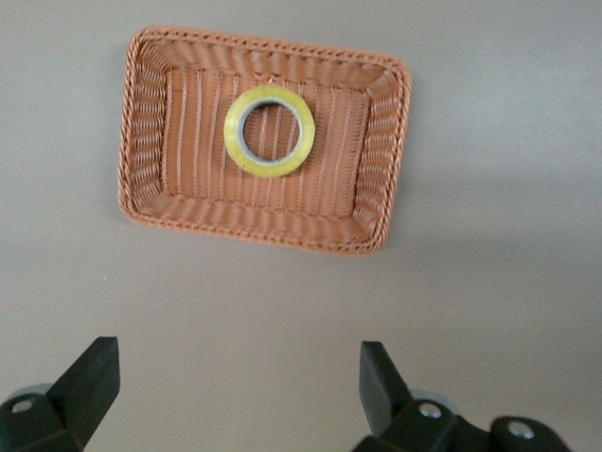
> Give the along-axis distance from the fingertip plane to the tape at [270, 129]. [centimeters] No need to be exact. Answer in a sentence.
In the gripper's forward direction, the gap from the tips to the tape at [270, 129] measures 41 cm.
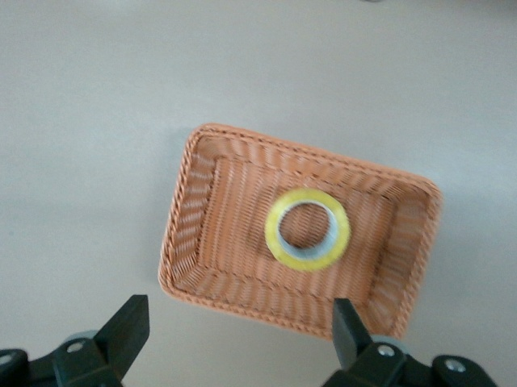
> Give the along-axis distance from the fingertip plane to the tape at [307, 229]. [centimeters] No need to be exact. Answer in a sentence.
In the gripper's forward direction, the gap from the tips to the tape at [307, 229] measures 31 cm.
